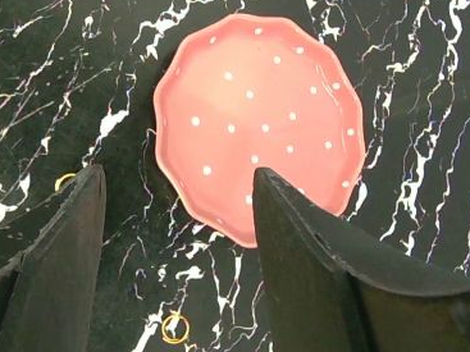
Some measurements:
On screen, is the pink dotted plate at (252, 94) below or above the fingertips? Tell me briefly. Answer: In the image, the pink dotted plate at (252, 94) is above the fingertips.
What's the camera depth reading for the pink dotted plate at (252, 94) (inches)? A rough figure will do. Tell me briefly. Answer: Estimated at 17 inches.
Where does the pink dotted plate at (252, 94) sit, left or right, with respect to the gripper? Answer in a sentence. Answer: I'm going with right.
